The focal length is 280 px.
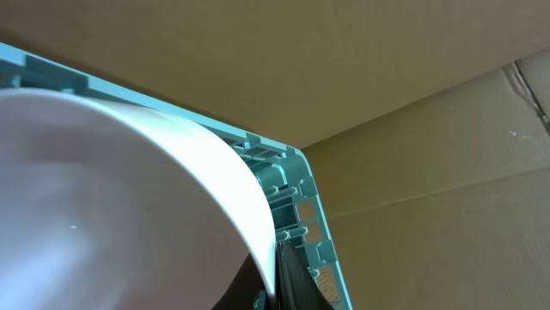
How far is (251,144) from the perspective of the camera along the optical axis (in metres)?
0.32

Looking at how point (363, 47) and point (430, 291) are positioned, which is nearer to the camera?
point (363, 47)

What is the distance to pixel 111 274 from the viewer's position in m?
0.13

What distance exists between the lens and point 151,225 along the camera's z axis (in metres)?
0.14

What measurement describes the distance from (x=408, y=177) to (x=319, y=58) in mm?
387

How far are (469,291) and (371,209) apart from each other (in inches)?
8.76

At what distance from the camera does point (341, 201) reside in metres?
0.65

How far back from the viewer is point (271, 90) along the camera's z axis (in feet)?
1.22

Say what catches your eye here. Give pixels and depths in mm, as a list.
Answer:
- white plate [129,189]: 129 mm

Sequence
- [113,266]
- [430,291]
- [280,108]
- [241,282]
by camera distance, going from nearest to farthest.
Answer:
[241,282] < [113,266] < [280,108] < [430,291]

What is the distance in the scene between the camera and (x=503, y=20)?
0.36m

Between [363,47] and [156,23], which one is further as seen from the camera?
[363,47]

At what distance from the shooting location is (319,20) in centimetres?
26.9

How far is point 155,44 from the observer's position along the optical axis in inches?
9.56

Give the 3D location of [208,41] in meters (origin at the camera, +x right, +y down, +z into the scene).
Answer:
(-0.059, -0.103, 0.256)

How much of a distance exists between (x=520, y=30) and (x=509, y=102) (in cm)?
17.6

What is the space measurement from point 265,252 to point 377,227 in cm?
59.6

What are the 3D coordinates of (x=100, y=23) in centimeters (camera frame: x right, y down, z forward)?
(-13.0, -9.8, 20.9)
